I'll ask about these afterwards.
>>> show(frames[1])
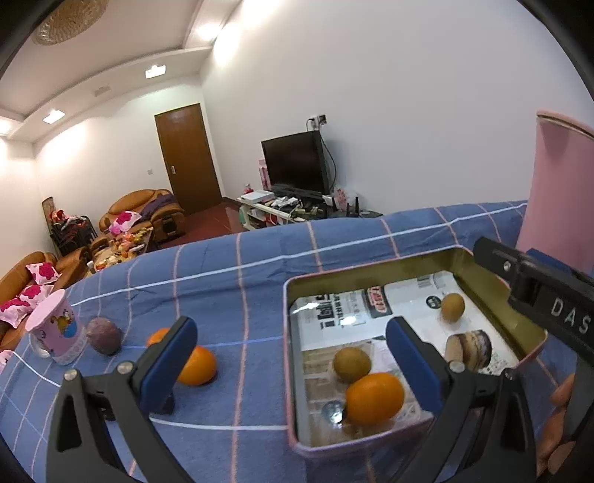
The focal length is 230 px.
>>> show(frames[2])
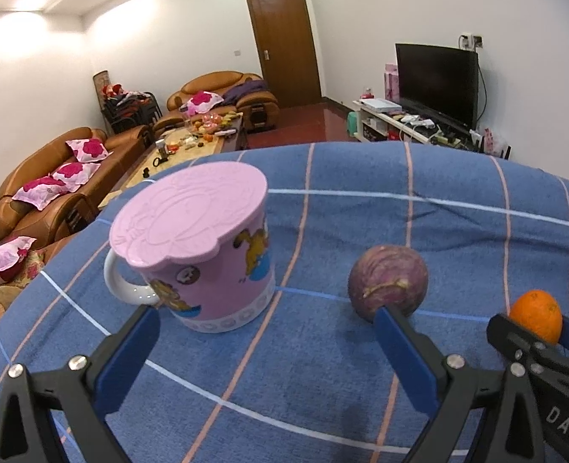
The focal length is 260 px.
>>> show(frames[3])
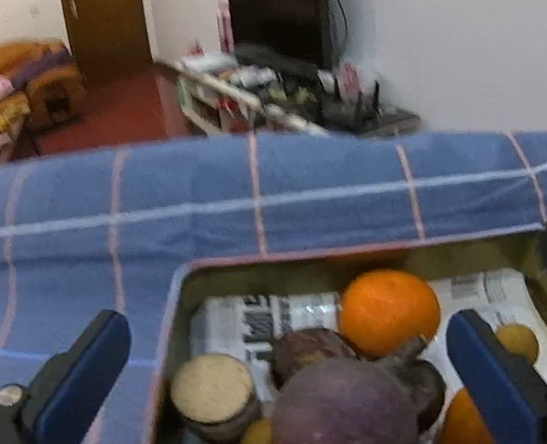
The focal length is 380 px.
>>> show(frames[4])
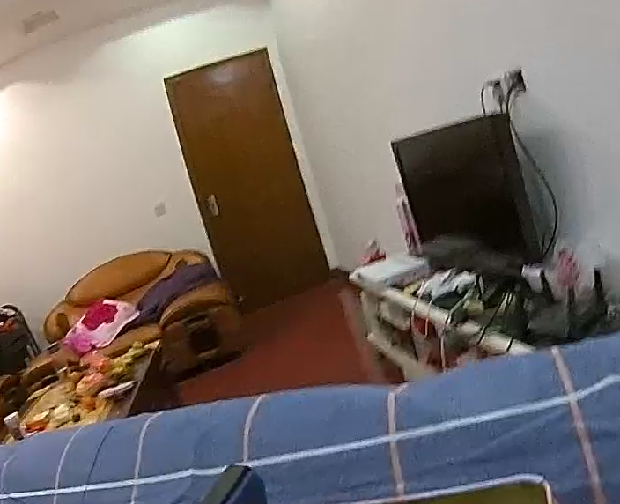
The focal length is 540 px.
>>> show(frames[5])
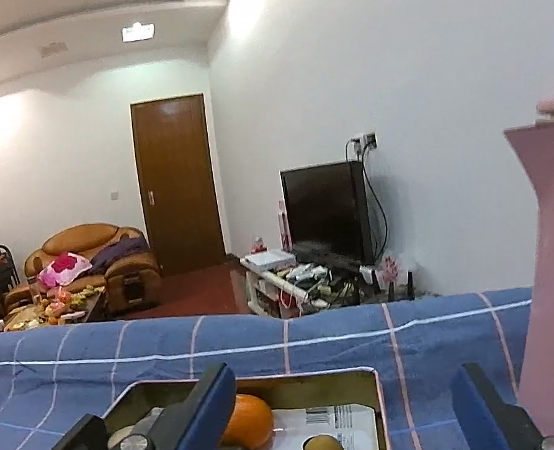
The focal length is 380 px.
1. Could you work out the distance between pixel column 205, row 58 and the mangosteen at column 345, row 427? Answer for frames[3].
220.4 centimeters
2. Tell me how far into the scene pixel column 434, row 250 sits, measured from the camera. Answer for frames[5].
137.7 centimeters
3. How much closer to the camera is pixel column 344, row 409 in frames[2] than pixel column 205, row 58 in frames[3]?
190.7 centimeters
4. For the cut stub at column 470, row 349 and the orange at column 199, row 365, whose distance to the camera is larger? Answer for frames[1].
the orange
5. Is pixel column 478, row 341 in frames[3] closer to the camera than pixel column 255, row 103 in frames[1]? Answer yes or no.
yes
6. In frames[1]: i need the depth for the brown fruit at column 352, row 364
14.7 centimeters
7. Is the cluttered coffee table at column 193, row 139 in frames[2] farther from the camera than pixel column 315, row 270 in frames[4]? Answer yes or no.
no
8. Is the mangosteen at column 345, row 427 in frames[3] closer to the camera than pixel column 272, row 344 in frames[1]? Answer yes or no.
yes
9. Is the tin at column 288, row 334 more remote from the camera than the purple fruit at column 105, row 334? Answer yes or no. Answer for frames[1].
no
